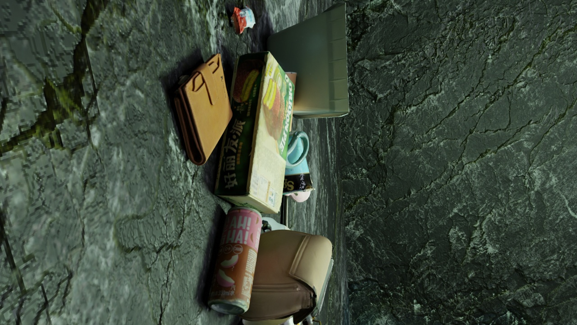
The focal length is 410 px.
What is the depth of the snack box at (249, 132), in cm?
66.9
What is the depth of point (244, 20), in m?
0.713
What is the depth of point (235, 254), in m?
0.572
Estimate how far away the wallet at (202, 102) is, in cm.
54.8
